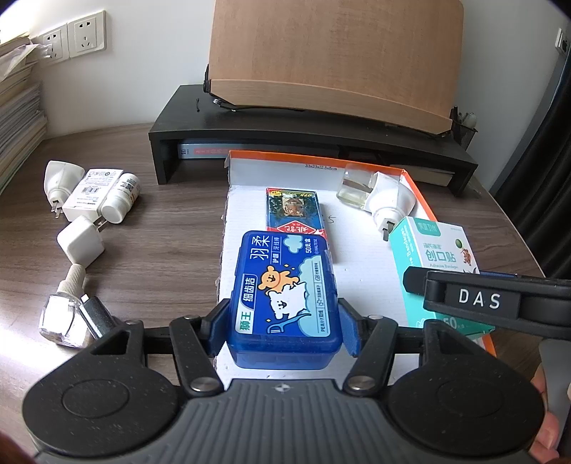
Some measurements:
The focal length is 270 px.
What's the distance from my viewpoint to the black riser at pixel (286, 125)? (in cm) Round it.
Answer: 29 cm or so.
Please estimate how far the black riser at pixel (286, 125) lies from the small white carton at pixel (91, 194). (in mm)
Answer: It's about 246 mm.
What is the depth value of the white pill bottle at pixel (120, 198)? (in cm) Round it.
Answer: It's roughly 25 cm from the lens.
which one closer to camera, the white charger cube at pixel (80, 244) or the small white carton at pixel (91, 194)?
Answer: Going with the white charger cube.
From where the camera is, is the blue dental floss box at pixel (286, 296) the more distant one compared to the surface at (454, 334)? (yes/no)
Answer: Yes.
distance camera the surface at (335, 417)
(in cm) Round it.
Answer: 5 cm from the camera.
